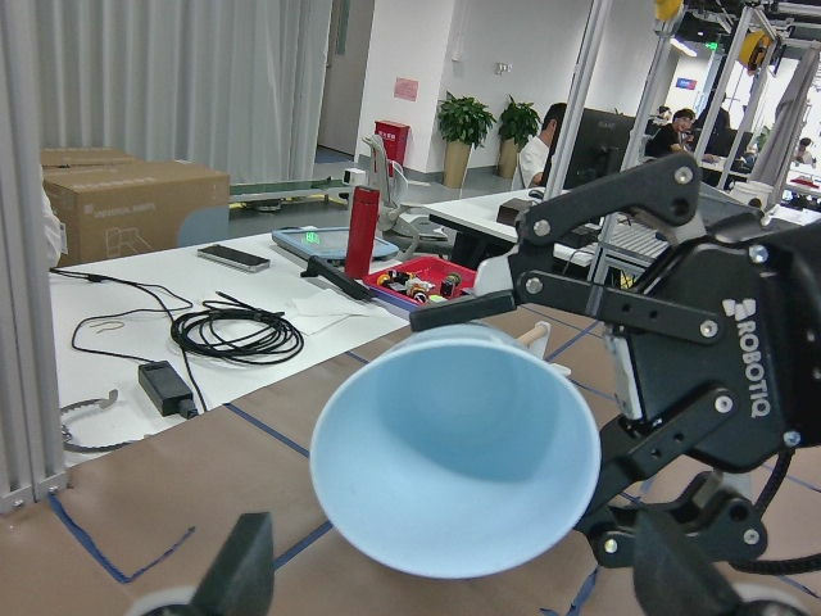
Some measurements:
How much space is there between your fingertips and the pale blue cup? (Unit: centimeters)

~8.8 centimeters

